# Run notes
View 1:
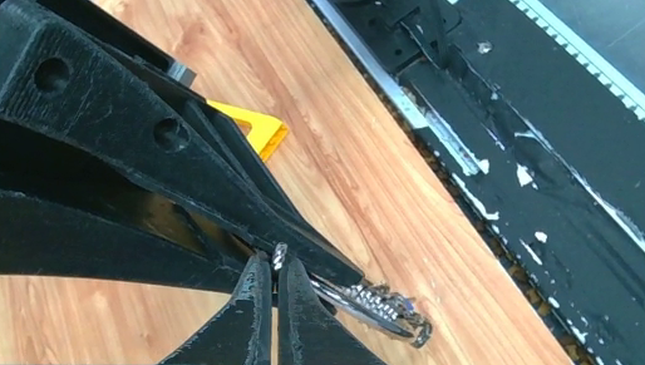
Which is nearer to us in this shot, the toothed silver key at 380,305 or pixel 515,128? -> The toothed silver key at 380,305 is nearer.
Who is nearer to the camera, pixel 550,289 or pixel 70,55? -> Should be pixel 70,55.
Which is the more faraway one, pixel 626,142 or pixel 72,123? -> Pixel 626,142, by depth.
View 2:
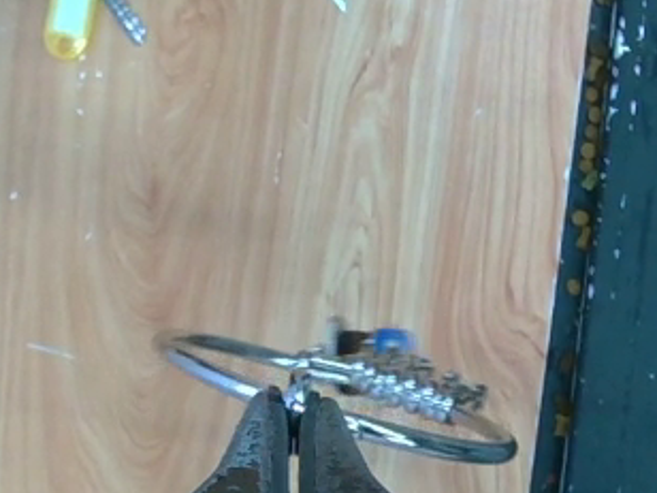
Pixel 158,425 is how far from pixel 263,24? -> Straight line: 6.9 inches.
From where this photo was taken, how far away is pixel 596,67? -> 14.7 inches, roughly.
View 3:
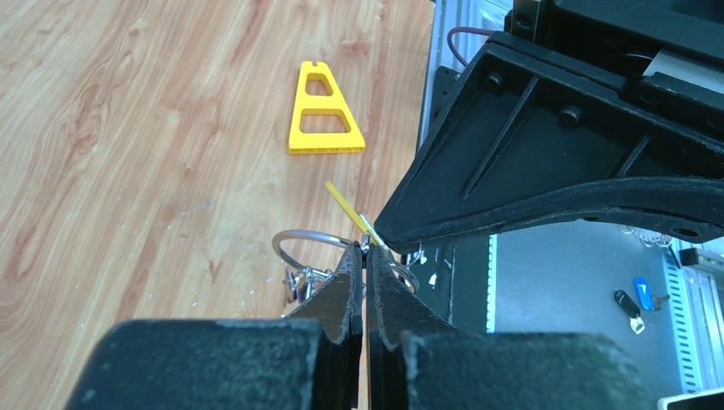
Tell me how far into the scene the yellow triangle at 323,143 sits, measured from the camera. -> Looks like 17.8 inches.
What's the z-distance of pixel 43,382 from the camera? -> Estimated at 12.0 inches.
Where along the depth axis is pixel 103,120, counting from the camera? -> Maybe 15.1 inches.
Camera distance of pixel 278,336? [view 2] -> Roughly 15.2 inches.
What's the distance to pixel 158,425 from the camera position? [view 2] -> It's about 15.5 inches away.
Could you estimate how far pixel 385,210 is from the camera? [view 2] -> The depth is 15.0 inches.
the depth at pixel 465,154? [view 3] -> The depth is 5.5 inches.
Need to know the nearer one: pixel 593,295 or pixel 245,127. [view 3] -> Pixel 245,127 is the nearer one.
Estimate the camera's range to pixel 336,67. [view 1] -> 18.3 inches from the camera.
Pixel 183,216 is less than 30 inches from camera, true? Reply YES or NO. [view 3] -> YES
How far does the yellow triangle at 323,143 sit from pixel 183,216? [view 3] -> roughly 6.9 inches
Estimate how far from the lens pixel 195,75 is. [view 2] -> About 15.6 inches.
